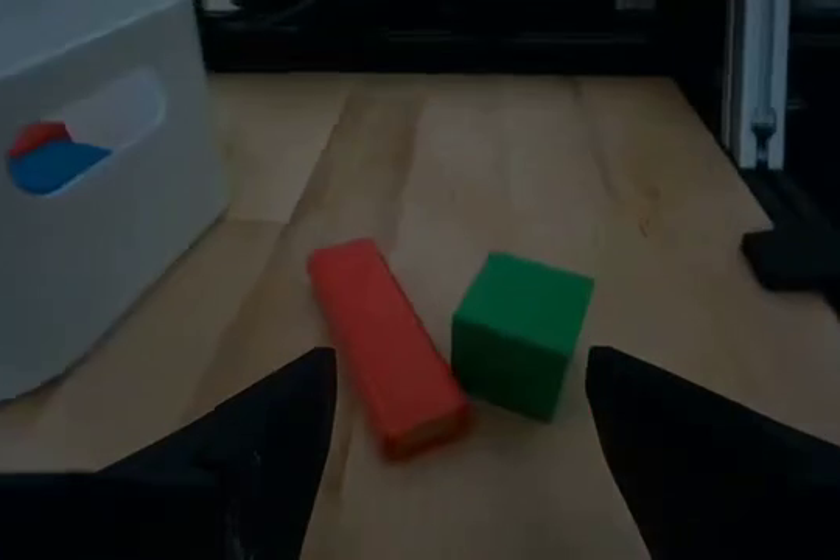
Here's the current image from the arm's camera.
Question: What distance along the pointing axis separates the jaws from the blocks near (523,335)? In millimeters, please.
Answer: 16 mm.

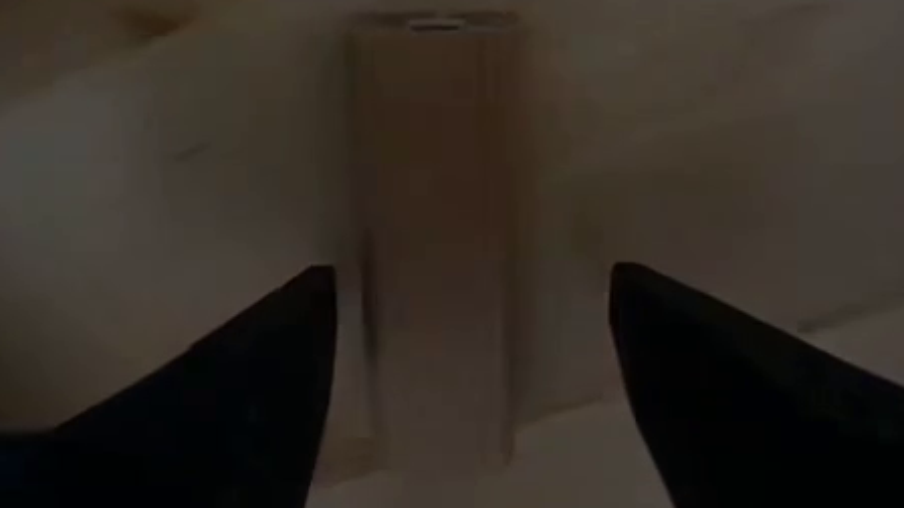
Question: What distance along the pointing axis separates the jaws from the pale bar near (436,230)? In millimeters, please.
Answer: 6 mm.

